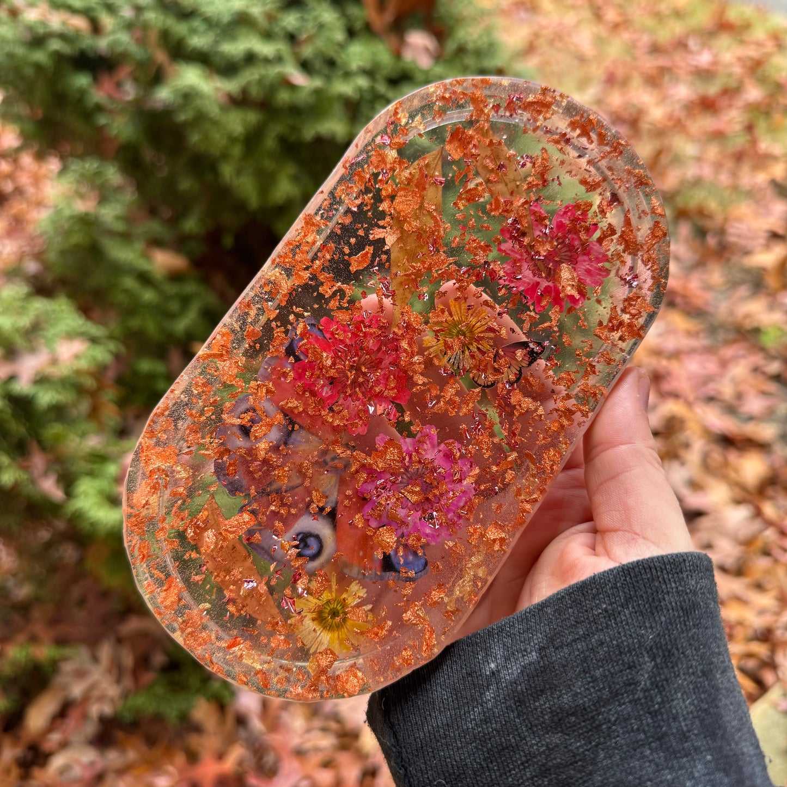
true width of the pressed pink flower at x=353, y=369: 36 millimetres.
true width of the pressed yellow daisy at x=333, y=618: 23 millimetres.
the pressed yellow daisy at x=333, y=618 z-depth: 248 millimetres.
